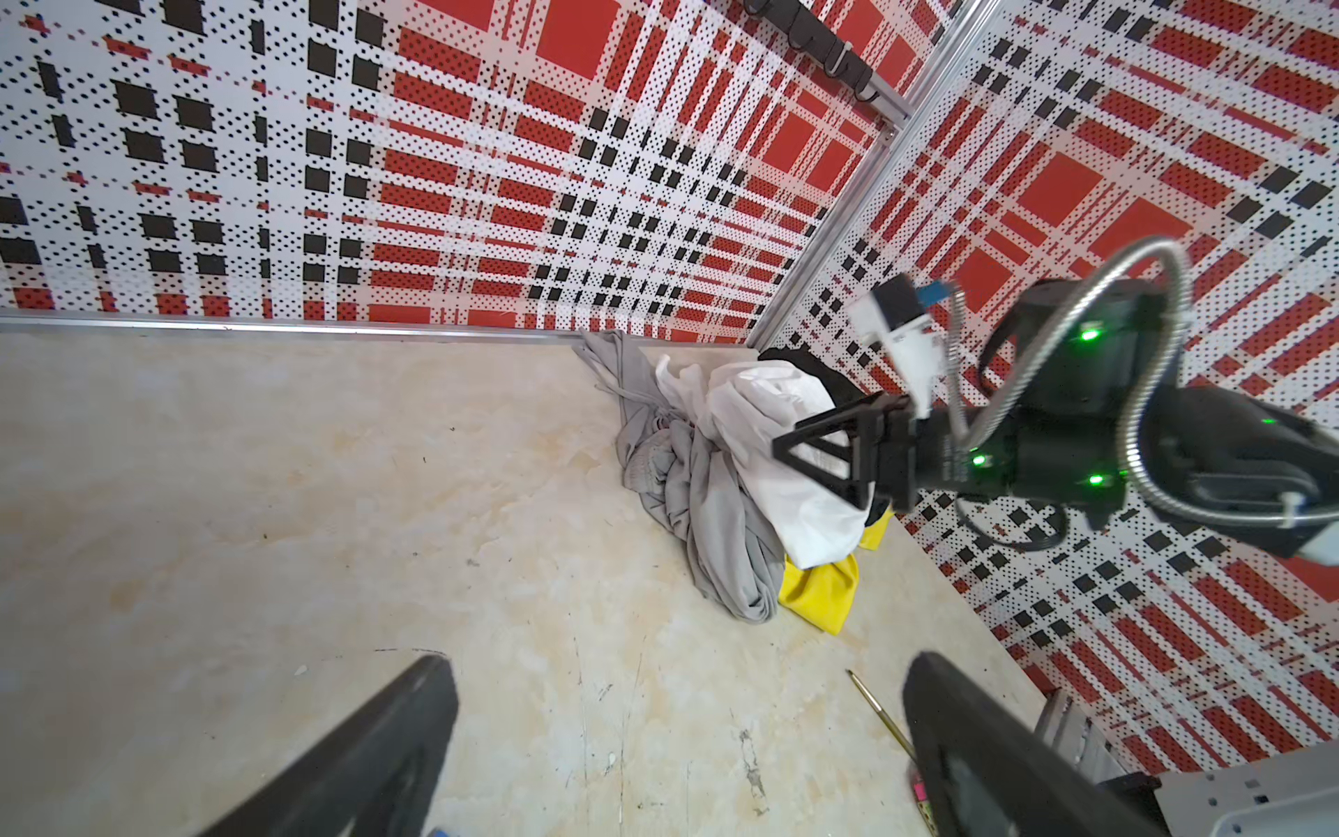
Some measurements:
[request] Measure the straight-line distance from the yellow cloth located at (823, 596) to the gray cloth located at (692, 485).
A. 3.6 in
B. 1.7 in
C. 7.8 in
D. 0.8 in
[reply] C. 7.8 in
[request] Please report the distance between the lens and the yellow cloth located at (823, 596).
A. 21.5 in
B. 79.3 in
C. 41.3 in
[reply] A. 21.5 in
